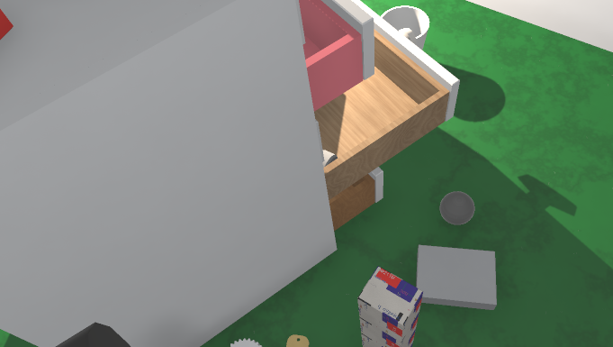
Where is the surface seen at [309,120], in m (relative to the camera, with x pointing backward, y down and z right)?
(-0.448, -0.045, 0.002)

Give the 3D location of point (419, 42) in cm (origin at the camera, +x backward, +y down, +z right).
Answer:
(-76.0, -18.8, 16.2)

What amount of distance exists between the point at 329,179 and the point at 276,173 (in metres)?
0.120

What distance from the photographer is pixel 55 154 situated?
1.039ft

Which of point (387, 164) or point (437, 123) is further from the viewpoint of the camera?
point (387, 164)

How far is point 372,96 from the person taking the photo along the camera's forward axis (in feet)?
2.250

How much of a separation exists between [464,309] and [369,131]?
0.795 feet

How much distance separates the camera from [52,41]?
320 millimetres

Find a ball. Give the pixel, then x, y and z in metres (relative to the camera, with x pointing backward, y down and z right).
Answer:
[457,207], at (-0.648, 0.042, 0.186)

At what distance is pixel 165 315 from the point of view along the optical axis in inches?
20.91

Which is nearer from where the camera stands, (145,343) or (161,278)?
(161,278)

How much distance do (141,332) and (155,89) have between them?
0.977ft

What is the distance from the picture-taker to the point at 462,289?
611mm

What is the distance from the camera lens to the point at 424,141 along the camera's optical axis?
75.4 cm

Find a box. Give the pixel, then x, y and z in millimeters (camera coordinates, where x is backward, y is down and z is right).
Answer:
(456, 277), at (-620, 122, 178)

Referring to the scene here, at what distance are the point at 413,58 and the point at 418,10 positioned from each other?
0.180 metres

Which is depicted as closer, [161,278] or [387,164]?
[161,278]

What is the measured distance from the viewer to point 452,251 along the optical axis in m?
0.638

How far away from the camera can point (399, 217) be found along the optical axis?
695 millimetres
